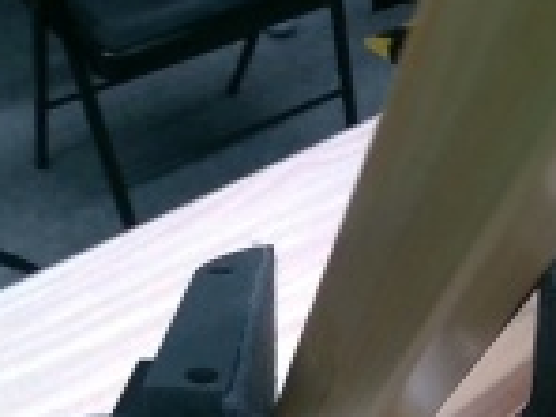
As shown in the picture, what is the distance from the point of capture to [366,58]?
1835 mm

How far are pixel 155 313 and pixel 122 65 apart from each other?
0.775 meters

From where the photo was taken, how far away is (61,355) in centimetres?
39.3

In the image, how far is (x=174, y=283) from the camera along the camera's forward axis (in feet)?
1.402

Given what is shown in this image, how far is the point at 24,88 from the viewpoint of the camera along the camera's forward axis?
1823 mm

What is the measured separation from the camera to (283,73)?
5.875 ft

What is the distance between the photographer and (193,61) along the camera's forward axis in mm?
1834

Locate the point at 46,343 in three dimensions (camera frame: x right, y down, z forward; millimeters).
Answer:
(-111, 66, 400)

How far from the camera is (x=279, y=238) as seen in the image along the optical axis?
449 millimetres

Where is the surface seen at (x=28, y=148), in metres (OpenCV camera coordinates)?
(-0.482, -0.114, 1.651)

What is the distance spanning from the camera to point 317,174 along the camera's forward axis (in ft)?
1.623

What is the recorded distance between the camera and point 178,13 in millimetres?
1147

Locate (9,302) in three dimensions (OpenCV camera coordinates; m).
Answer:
(-0.135, 0.048, 0.423)
